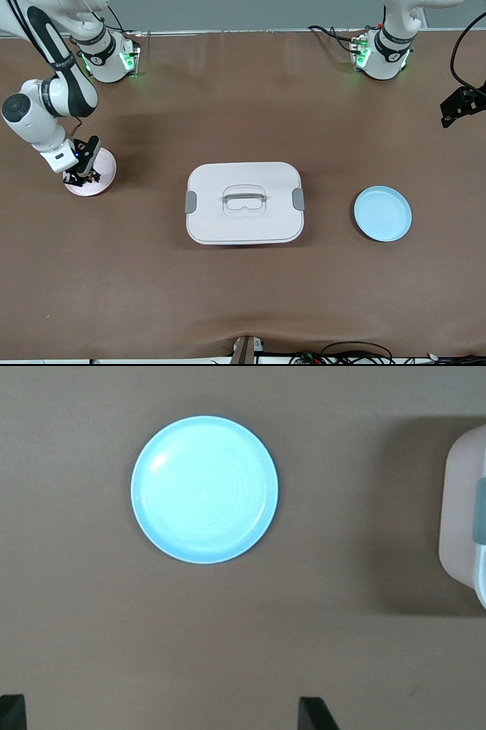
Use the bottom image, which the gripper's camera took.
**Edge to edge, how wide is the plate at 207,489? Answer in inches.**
7.4

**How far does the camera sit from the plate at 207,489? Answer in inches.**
23.5

